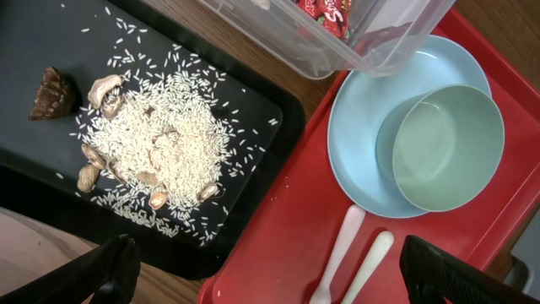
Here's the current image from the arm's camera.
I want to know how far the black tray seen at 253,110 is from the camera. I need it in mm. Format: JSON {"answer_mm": 261}
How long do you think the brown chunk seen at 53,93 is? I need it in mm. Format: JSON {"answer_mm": 36}
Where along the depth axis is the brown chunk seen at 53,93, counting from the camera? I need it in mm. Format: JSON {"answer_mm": 207}
